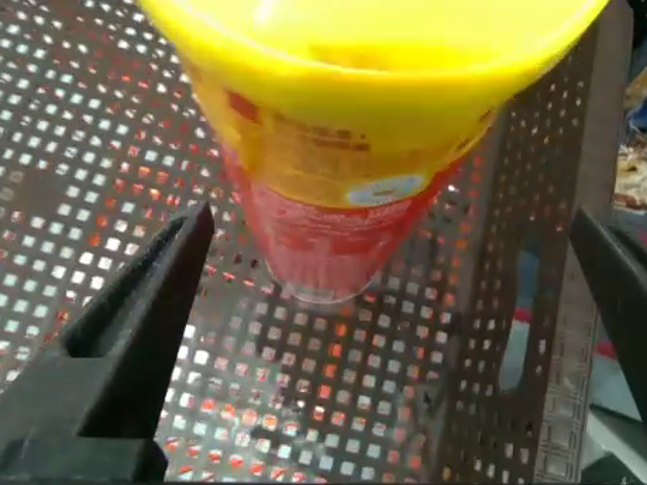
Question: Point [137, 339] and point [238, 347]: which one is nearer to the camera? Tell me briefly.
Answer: Point [137, 339], it seems.

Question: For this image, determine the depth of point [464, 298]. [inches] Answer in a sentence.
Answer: The camera is 10.9 inches from point [464, 298].

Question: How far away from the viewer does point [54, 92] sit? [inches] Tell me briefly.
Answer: 12.1 inches or so.

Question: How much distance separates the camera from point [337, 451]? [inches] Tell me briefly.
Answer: 10.2 inches or so.

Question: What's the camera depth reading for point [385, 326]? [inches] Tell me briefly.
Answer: Looks like 10.9 inches.

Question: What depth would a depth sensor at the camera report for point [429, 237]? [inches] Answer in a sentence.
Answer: It's about 11.3 inches away.

